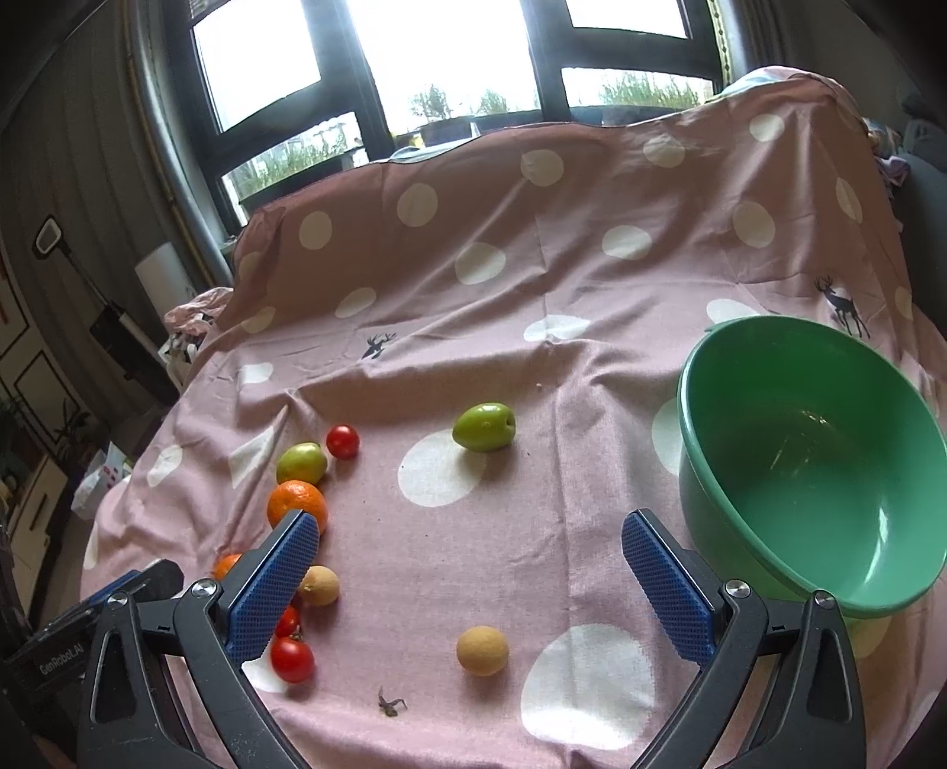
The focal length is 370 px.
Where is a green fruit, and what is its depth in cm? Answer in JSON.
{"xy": [488, 425], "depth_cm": 25.1}
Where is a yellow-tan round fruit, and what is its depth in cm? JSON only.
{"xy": [481, 647], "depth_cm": 14.6}
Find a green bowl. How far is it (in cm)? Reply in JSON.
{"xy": [777, 447], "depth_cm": 19.2}
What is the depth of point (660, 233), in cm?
40.3
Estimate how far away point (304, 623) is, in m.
0.190
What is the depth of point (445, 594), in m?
0.193
